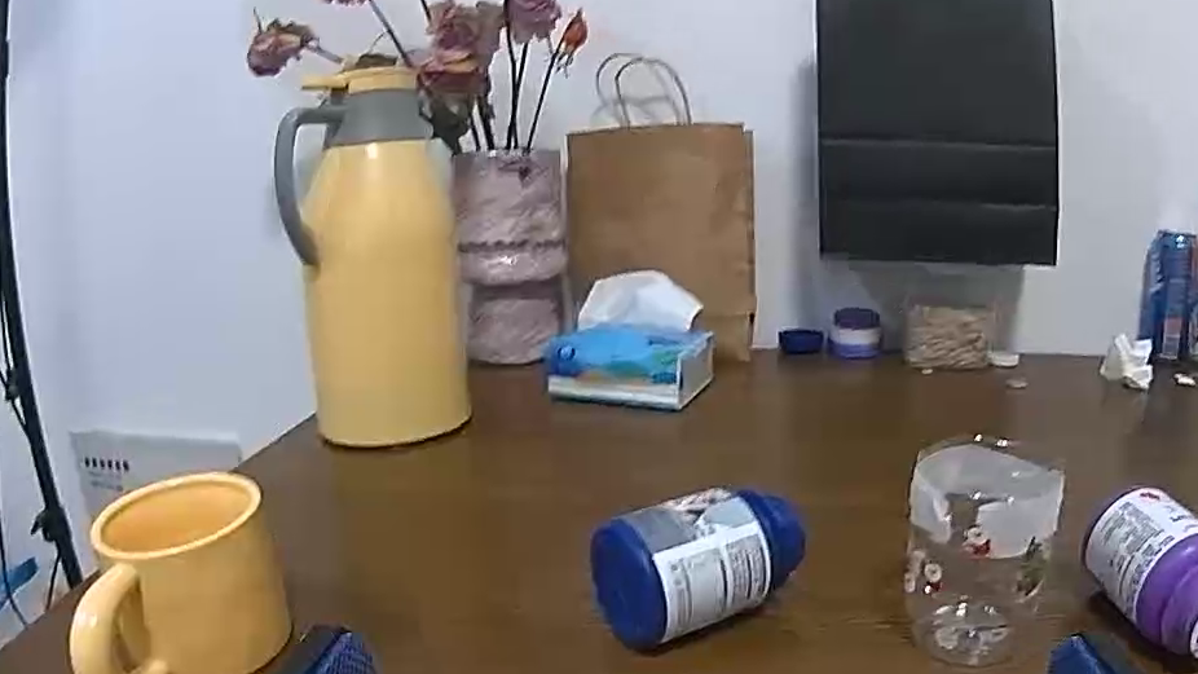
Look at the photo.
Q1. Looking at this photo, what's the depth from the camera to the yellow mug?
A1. ~29 cm

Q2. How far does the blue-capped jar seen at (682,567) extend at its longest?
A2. ~10 cm

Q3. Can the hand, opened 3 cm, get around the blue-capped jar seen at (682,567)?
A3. no

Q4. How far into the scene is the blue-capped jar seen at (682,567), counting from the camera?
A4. ~34 cm

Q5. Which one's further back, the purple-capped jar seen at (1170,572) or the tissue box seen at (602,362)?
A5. the tissue box

